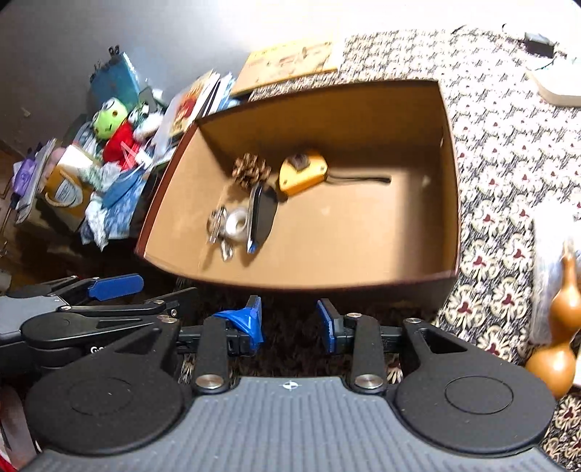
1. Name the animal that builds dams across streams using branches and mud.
The beaver
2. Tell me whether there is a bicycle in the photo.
No, there is no bicycle in the photo.
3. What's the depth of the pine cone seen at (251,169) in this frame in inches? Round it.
14 inches.
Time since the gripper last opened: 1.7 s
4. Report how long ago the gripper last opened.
1.7 seconds ago
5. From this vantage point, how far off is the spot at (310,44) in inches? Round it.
20 inches.
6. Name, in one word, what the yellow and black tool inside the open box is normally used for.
Measuring
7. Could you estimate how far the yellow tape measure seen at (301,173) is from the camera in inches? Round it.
13 inches.
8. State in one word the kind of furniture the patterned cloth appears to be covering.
Table
